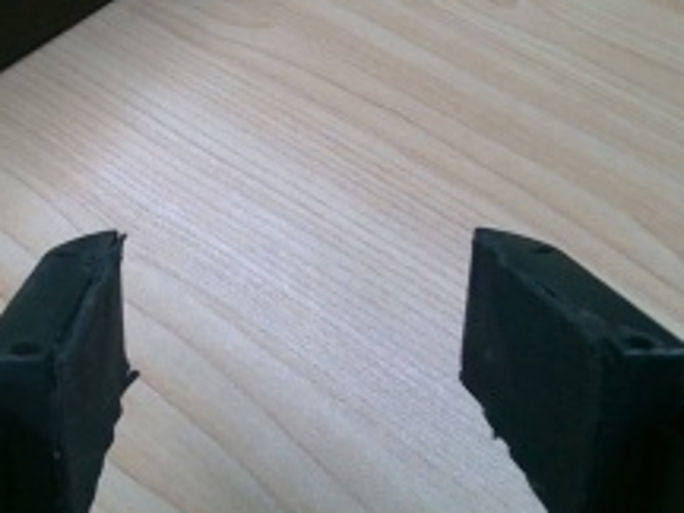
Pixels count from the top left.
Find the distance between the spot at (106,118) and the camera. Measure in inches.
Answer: 8.0 in.
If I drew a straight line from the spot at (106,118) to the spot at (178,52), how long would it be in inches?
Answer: 1.5 in.
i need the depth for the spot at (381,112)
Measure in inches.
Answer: 8.5 in.
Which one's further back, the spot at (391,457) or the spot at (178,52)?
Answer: The spot at (178,52).
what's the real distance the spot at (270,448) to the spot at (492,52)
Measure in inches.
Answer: 6.0 in.
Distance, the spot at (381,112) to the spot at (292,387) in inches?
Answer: 3.7 in.
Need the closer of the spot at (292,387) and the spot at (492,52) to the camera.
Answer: The spot at (292,387).
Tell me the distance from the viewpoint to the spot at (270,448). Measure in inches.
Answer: 6.2 in.
